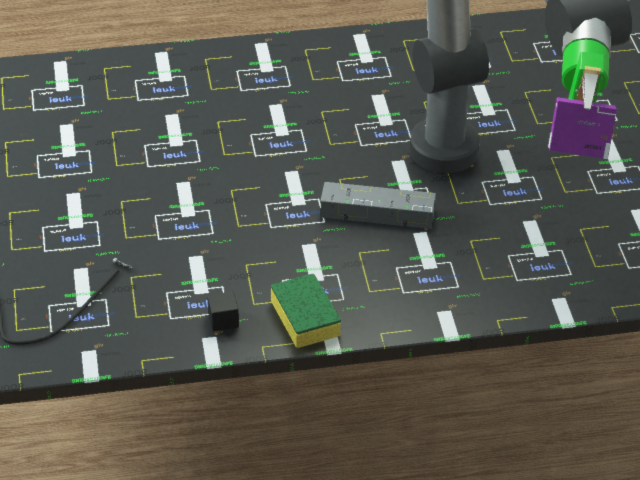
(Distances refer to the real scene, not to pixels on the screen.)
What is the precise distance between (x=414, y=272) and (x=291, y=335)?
0.239 meters

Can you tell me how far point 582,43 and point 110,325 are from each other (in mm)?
811

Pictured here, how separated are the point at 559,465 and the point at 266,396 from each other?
0.568m

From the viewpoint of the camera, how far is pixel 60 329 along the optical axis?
2681 millimetres

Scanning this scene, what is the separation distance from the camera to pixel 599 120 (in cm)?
243.8

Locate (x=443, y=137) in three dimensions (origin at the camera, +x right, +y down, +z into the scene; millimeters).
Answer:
(201, -167, 2935)

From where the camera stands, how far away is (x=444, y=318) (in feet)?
8.900

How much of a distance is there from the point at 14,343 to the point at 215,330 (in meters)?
0.297

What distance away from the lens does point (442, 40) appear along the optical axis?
282.0 cm

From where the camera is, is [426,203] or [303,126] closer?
[426,203]

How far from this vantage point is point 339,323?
8.737 feet

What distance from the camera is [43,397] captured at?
8.588ft

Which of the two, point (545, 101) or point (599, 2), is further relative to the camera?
point (545, 101)

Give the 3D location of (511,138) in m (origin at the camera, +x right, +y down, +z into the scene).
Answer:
(0.322, -0.171, 3.029)

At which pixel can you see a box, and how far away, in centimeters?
[377,205], 284.6 centimeters

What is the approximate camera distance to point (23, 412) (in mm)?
3395

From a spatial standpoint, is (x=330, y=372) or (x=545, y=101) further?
(x=330, y=372)

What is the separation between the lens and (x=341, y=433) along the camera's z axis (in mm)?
3364
